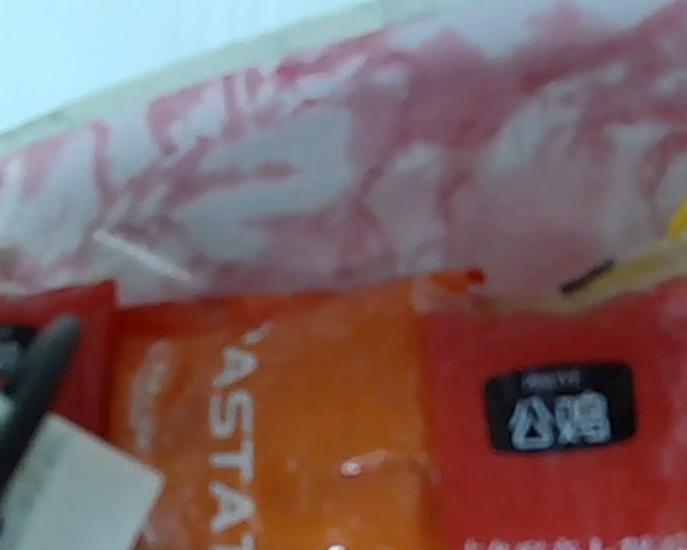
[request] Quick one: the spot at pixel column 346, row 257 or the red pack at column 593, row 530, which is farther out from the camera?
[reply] The spot at pixel column 346, row 257
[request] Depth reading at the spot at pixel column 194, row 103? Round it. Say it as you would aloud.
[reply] Fourteen inches
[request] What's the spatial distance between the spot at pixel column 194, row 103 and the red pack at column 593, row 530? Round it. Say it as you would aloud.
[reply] Ten inches
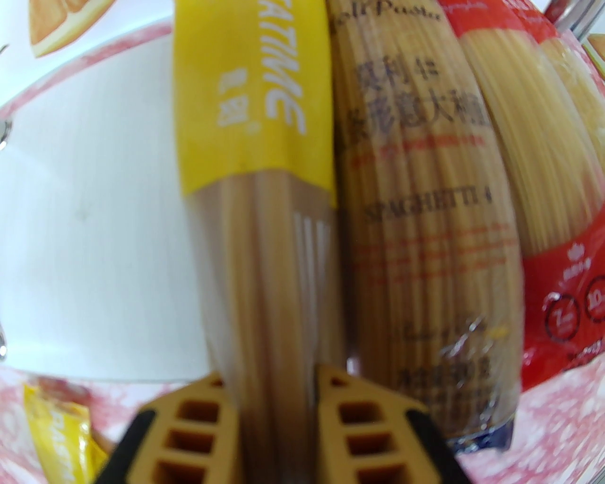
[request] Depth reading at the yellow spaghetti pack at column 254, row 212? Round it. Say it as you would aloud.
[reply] Three inches
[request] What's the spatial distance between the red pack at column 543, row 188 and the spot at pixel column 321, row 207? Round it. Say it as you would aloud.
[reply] Four inches
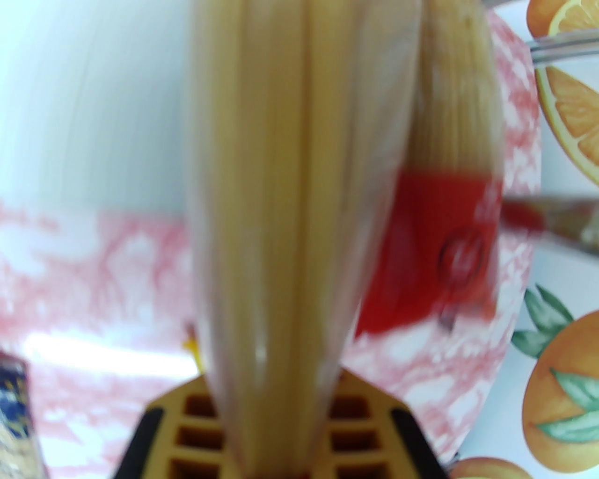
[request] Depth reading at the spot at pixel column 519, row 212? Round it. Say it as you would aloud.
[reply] Five inches
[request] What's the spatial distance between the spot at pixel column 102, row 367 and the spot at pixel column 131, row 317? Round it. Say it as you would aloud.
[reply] Two inches
